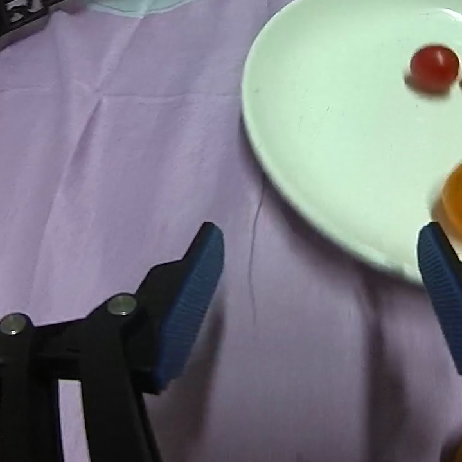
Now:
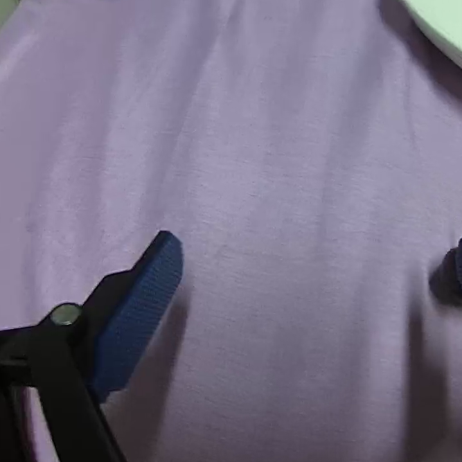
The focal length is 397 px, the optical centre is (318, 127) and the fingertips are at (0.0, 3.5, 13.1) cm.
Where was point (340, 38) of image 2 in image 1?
[193, 170]
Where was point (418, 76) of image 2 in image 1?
[268, 231]
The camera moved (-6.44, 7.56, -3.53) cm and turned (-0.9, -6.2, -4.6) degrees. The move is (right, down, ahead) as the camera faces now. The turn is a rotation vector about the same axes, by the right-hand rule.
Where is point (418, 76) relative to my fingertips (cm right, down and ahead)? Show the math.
Same point in image 1: (268, 231)
Lens distortion: small
Corrected for the turn = (268, 231) rotated by (0.9, 6.2, 4.6) degrees = (303, 221)
Disparity in y = 221 - 76 = 145 px
Pixels from centre = 221 - 127 = 94 px
Depth = (focal length · move down - pixels from centre · move ahead) / disparity = (397 · 7.56 - 94 · (-3.53)) / 145 = (3001.32 - (-331.82)) / 145 = 3333.14 / 145 = 23.0 cm
Right of the camera ≈ 6.0 cm
Down from the camera ≈ -3.1 cm
Offset = (right, down, depth) - fingertips = (6.0, -3.1, 23.0) - (0.0, 3.5, 13.1) = (6.0, -6.6, 9.9) cm
Between the fingers? no
